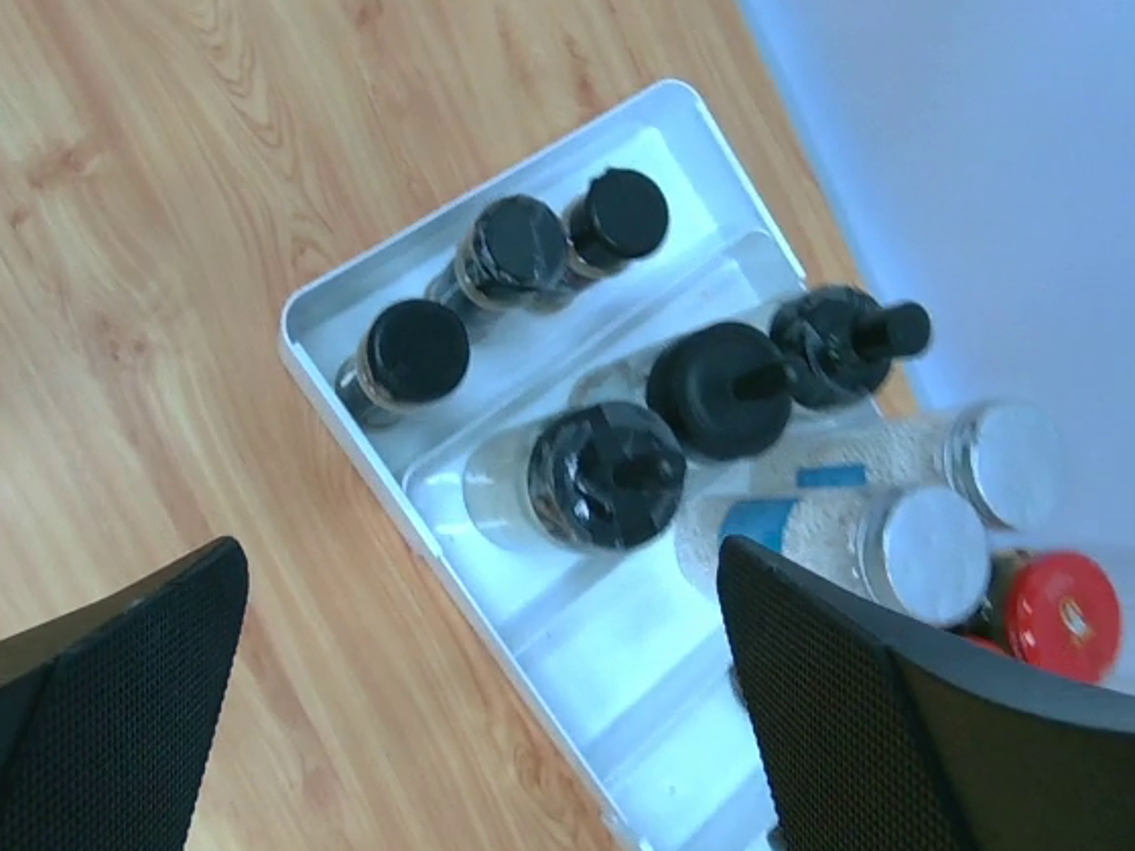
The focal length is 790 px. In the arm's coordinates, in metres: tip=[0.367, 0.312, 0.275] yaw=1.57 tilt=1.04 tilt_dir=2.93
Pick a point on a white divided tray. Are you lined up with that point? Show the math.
White divided tray: at (336, 405)
Spot straight below the gripper: (308, 558)
Offset right in the picture ≈ 0.004 m
Offset up in the picture ≈ 0.068 m
Picture right, in the arm's axes = (cos(yaw), sin(yaw)) = (cos(1.57), sin(1.57)) = (0.001, 1.000)
Picture up, in the arm's axes = (-sin(yaw), cos(yaw)) = (-1.000, 0.001)
Move = offset right × picture right + offset up × picture up = 0.004 × (0.001, 1.000) + 0.068 × (-1.000, 0.001) = (-0.068, 0.004) m
New position = tip + move = (0.367, 0.312) + (-0.068, 0.004) = (0.299, 0.316) m
Length of the move = √((-0.068)² + 0.004²) = 0.068 m
Lined up (within 0.02 m)? 0.068 ≥ 0.02, so no
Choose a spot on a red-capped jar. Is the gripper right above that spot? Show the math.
Red-capped jar: at (1062, 612)
Spot straight below the gripper: (308, 558)
Offset right in the picture ≈ 0.317 m
Offset up in the picture ≈ -0.024 m
Picture right, in the arm's axes = (cos(yaw), sin(yaw)) = (cos(1.57), sin(1.57)) = (0.001, 1.000)
Picture up, in the arm's axes = (-sin(yaw), cos(yaw)) = (-1.000, 0.001)
Move = offset right × picture right + offset up × picture up = 0.317 × (0.001, 1.000) + (-0.024) × (-1.000, 0.001) = (0.024, 0.317) m
New position = tip + move = (0.367, 0.312) + (0.024, 0.317) = (0.391, 0.629) m
Length of the move = √(0.024² + 0.317²) = 0.318 m
Lined up (within 0.02 m)? 0.318 ≥ 0.02, so no
